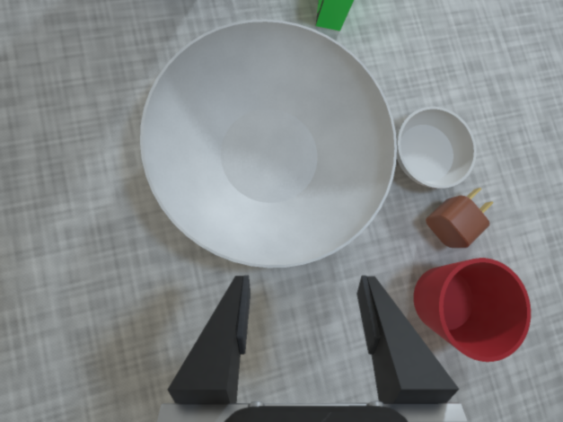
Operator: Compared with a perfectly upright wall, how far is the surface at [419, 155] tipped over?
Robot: 90 deg.
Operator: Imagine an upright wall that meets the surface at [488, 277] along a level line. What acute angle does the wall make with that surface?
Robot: 10 deg.
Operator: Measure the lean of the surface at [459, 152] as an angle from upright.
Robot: 29 deg.
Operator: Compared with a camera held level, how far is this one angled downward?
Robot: 80 deg.
